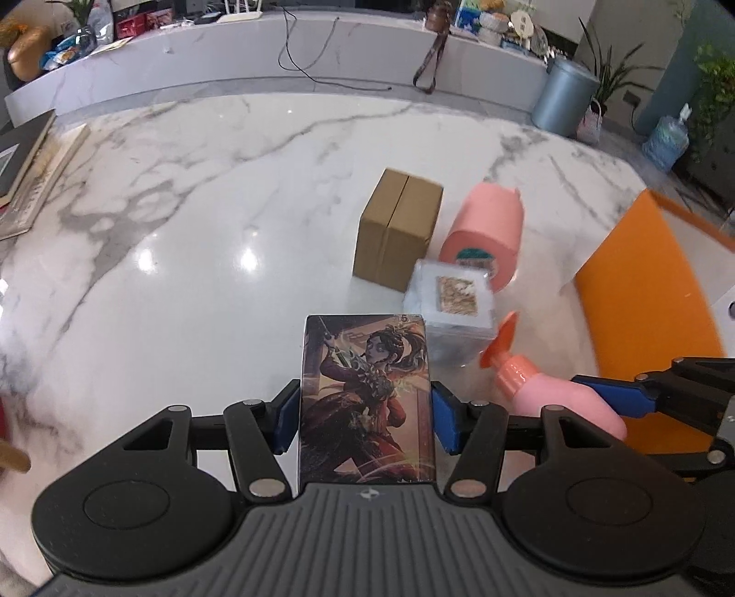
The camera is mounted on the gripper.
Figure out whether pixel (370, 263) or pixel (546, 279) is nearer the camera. Pixel (370, 263)
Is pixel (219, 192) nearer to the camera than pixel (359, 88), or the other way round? Pixel (219, 192)
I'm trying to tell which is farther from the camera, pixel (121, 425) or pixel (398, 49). Pixel (398, 49)
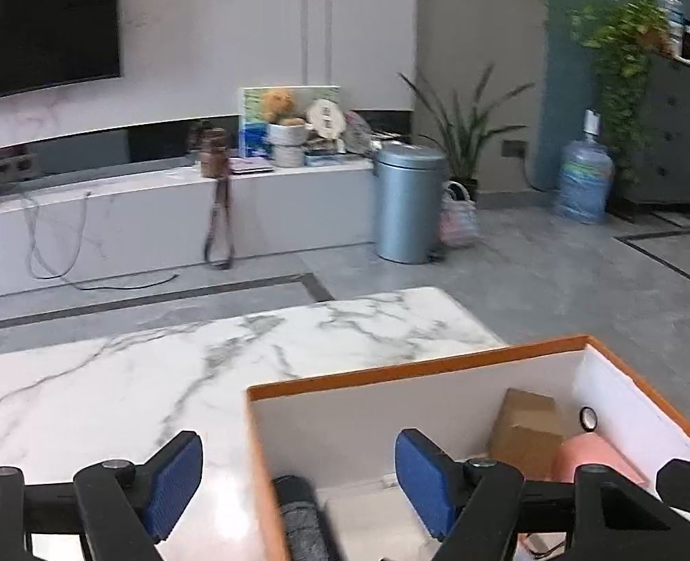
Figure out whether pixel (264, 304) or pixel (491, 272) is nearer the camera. Pixel (264, 304)
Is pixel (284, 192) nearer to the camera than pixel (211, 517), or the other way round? Pixel (211, 517)
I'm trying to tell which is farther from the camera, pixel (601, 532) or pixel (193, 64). Pixel (193, 64)
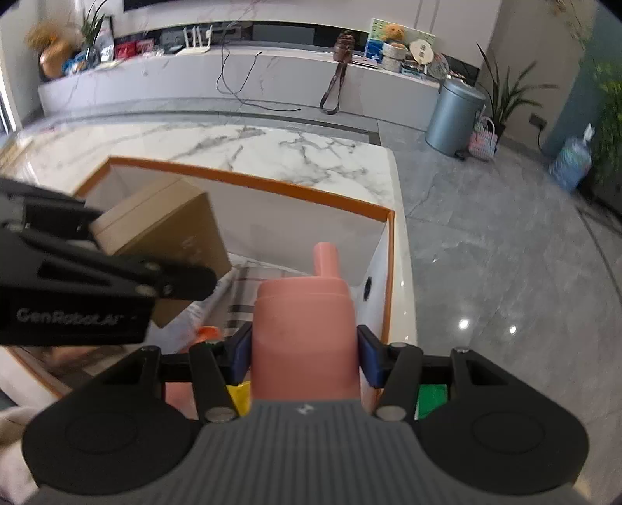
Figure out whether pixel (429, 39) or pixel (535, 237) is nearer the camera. Pixel (535, 237)
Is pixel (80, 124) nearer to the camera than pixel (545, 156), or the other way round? Pixel (80, 124)
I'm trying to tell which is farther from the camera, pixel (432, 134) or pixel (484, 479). Pixel (432, 134)
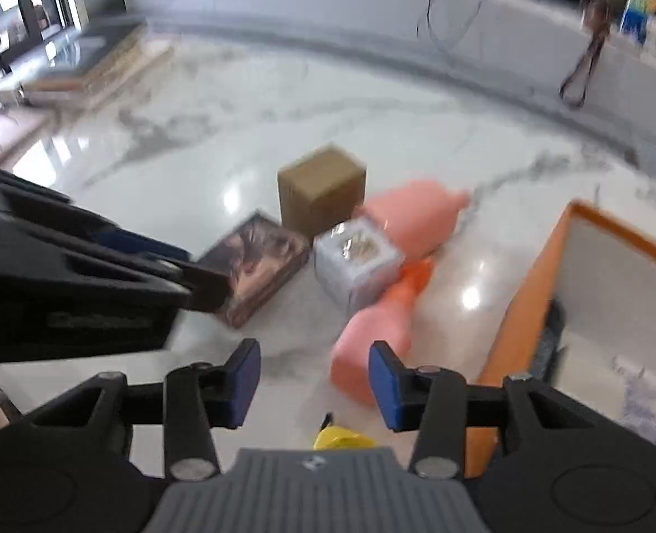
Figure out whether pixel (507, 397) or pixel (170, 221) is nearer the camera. Pixel (507, 397)
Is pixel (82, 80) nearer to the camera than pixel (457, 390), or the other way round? Pixel (457, 390)
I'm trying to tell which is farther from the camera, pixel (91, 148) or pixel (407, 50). Pixel (407, 50)
